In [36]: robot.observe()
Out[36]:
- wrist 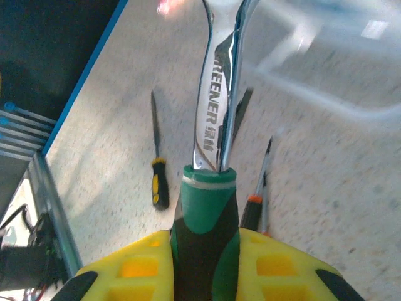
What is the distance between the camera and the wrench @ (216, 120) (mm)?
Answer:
It's 72 mm away.
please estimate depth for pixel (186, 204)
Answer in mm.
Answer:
I'd estimate 73 mm.
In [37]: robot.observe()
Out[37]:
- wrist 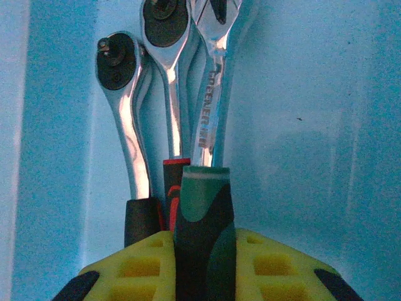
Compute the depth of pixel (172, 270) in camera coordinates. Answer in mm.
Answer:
Roughly 67 mm.
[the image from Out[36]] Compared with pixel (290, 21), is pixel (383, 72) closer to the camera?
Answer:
yes
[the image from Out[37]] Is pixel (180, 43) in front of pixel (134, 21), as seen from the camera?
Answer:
yes
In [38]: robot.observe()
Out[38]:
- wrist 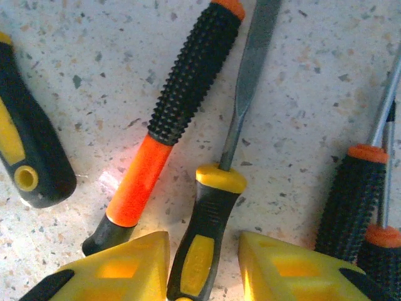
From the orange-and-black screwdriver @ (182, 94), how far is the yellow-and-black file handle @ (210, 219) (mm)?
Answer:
I'd say 42 mm.
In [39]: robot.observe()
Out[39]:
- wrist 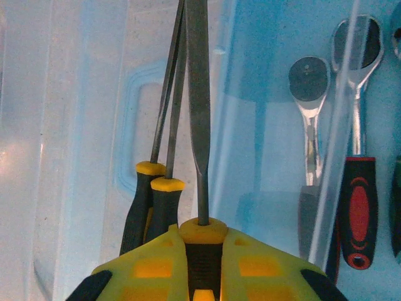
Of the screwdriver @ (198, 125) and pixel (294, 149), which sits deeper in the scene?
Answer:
The farther one is pixel (294, 149).
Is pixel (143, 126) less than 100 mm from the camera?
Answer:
no
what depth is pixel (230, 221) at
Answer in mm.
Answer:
That's 195 mm.
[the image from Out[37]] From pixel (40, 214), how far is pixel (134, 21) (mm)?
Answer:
Close to 113 mm.
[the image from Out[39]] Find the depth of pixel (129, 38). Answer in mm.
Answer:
About 248 mm from the camera.
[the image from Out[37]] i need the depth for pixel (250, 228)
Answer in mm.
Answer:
The depth is 113 mm.
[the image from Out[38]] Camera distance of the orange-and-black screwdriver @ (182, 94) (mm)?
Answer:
Roughly 74 mm from the viewpoint.
